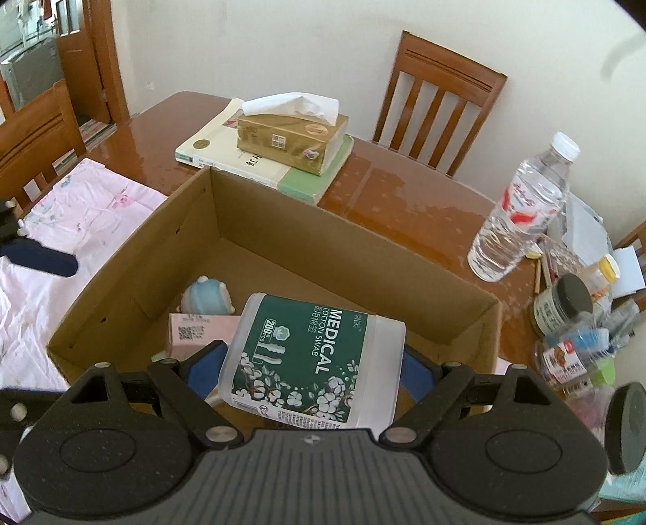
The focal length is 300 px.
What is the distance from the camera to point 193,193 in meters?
0.251

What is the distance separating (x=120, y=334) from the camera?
0.220 meters

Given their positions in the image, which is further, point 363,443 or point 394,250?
point 394,250

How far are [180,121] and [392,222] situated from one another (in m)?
0.425

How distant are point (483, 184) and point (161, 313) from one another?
1219 millimetres

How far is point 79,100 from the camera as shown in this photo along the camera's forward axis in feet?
5.067

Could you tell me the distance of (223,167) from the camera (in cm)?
39.3

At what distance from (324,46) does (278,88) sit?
1.007 feet

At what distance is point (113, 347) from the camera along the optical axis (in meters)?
0.215

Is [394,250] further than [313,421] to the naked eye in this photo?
Yes

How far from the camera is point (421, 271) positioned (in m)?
0.238

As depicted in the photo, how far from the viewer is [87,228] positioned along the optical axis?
312mm

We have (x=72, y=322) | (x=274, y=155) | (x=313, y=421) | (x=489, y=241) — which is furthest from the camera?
(x=274, y=155)

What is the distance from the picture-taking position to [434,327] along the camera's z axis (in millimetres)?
282

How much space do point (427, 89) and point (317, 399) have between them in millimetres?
1109

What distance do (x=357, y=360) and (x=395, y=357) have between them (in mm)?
18

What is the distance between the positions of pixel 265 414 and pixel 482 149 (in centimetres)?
119.9

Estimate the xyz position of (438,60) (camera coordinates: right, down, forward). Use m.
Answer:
(0.398, -0.688, 0.808)

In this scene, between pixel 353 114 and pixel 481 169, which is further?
pixel 353 114

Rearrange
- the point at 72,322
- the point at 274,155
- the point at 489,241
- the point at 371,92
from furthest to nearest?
the point at 371,92 > the point at 274,155 > the point at 489,241 > the point at 72,322

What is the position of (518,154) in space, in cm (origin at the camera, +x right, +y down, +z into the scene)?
(74.6, -42.1, 92.9)

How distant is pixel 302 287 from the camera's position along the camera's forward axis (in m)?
0.317

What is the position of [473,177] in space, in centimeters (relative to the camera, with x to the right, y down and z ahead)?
(61.5, -35.0, 109.4)
